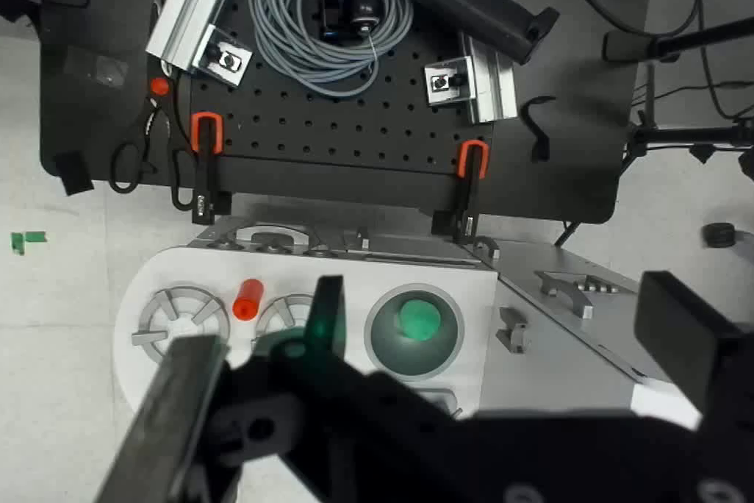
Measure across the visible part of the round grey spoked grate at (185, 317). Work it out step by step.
Actual size ≈ 14.2 cm
Opposite edges: (132, 335), (222, 305)
Size in pixels = sqrt((222 - 132)^2 + (335 - 305)^2) = 95 px
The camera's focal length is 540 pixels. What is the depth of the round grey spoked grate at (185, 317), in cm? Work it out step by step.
Distance from the camera = focal length * actual size / size in pixels = 540 * 14.2 / 95 = 80.7 cm
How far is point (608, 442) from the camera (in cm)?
9.2
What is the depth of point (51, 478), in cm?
129.5
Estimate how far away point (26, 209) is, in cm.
118.6
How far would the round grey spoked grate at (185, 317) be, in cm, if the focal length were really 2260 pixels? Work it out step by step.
Distance from the camera = focal length * actual size / size in pixels = 2260 * 14.2 / 95 = 337.8 cm
